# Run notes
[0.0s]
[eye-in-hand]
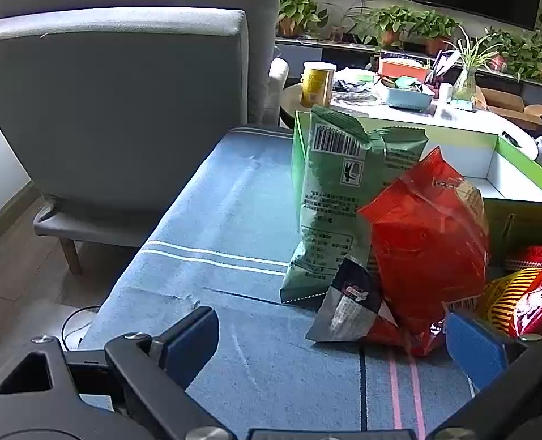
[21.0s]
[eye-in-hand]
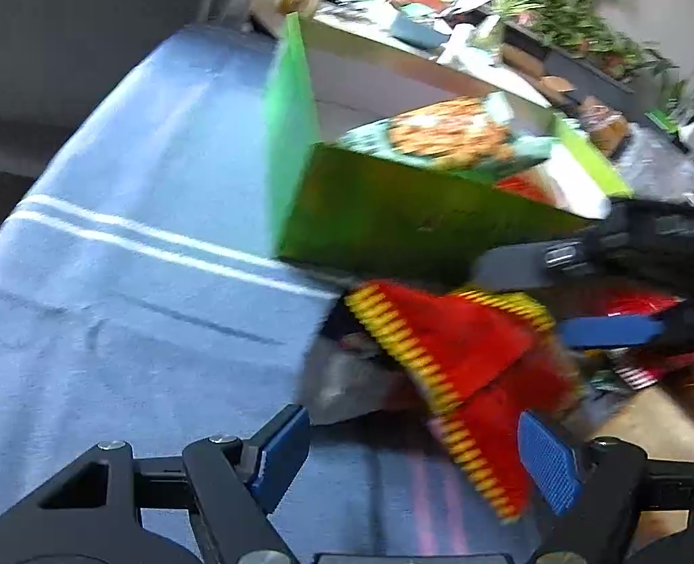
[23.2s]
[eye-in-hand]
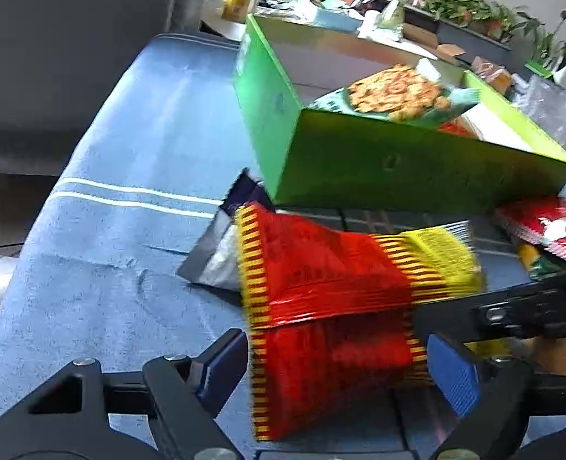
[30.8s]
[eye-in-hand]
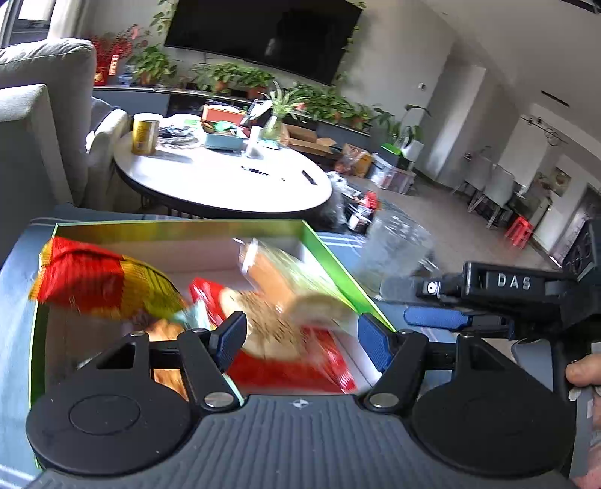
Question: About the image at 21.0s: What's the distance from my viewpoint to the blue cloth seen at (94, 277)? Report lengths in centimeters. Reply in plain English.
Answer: 19.8 centimeters from the camera.

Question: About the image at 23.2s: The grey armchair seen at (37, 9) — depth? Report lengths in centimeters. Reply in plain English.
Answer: Estimated at 42.6 centimeters.

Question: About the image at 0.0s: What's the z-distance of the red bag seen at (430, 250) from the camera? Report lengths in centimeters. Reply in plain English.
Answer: The camera is 24.1 centimeters from the red bag seen at (430, 250).

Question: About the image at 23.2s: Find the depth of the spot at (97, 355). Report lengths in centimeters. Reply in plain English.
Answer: 15.2 centimeters or so.

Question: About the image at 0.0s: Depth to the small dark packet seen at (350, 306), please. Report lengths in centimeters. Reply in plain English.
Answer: Maybe 25.4 centimeters.

